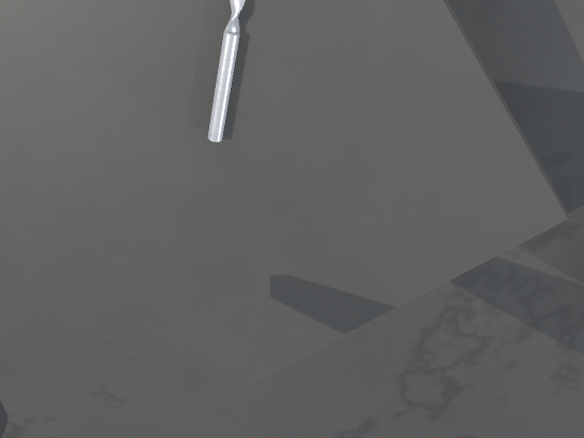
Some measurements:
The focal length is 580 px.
Q: What's the z-distance of the spot at pixel (460, 361) from the camera in millimeters? Roughly is fine.
A: 251 mm.
Q: is the spot at pixel (571, 373) nearer to camera compared to the spot at pixel (188, 326)
(Y/N)
A: N.
Q: Between the spot at pixel (424, 309) and the spot at pixel (237, 254), which is nearer the lens?
A: The spot at pixel (237, 254).
